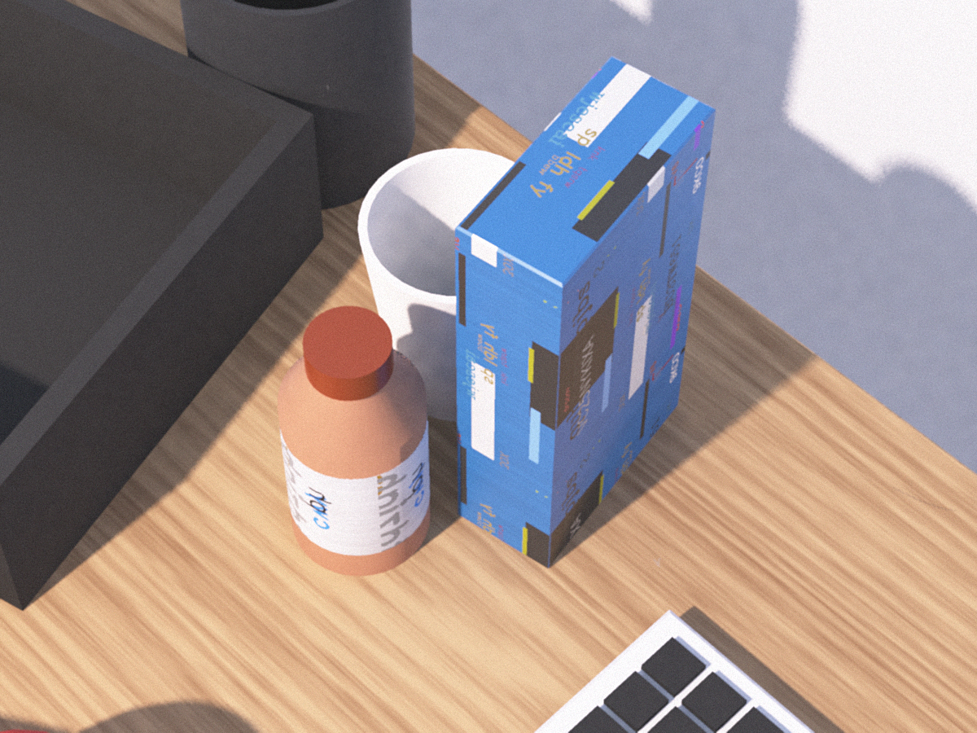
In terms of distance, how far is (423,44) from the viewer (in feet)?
4.888

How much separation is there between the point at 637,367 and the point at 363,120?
16.9 cm

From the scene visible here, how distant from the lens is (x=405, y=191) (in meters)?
0.842

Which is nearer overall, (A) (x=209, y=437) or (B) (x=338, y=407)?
(B) (x=338, y=407)

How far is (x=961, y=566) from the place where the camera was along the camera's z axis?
842 mm

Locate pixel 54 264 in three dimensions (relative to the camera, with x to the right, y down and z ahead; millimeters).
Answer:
(-173, -41, 917)

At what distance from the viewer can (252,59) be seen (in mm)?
866

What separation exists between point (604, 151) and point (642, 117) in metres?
0.019

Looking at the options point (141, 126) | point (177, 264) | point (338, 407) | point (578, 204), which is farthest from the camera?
point (141, 126)

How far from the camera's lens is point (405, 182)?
0.839 metres

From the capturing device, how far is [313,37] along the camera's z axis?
2.806 feet

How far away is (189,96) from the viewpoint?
0.885 m

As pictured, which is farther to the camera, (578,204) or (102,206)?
(102,206)

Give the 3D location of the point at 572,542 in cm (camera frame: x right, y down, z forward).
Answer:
(3.1, 6.5, 84.7)

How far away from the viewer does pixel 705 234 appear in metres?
1.378

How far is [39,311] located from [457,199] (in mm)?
177

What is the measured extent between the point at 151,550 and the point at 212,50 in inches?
7.55

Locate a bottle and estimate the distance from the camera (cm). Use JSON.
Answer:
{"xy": [355, 445], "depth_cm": 77.3}
